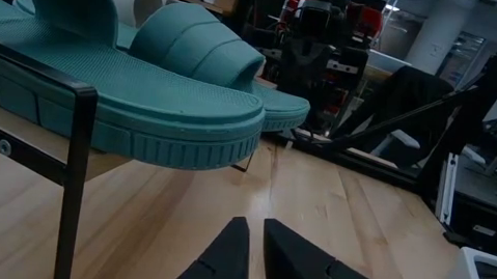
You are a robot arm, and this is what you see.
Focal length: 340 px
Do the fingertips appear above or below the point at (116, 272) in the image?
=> above
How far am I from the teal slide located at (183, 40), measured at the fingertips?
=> 187 millimetres
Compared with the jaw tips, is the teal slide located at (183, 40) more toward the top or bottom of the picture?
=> top
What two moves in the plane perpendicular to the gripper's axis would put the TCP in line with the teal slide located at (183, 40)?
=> left 42 millimetres / up 66 millimetres
